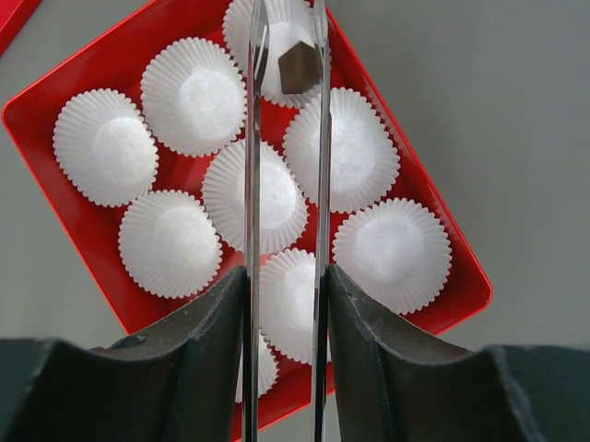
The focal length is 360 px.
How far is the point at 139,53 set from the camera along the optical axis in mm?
234

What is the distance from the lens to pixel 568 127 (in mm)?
249

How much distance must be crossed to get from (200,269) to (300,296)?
0.071 metres

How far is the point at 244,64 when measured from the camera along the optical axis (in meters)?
0.238

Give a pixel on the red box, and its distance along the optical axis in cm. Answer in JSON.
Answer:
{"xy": [56, 101], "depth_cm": 23.3}

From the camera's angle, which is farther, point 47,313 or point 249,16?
point 47,313

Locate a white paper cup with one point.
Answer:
(277, 42)

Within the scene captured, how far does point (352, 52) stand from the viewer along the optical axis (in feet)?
0.651

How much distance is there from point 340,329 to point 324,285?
32mm

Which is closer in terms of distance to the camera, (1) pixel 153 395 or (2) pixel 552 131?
(1) pixel 153 395

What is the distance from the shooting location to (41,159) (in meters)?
0.228

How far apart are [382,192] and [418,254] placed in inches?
1.87

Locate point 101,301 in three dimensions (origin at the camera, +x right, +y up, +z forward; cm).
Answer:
(-15.2, -6.1, 28.2)

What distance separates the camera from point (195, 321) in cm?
8.7

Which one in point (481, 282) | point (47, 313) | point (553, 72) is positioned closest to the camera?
point (481, 282)

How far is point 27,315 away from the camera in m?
0.287

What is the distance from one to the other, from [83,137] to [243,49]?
5.00 inches

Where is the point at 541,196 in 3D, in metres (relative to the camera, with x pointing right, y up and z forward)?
(0.174, 0.019, 0.252)

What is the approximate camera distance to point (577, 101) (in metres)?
0.248
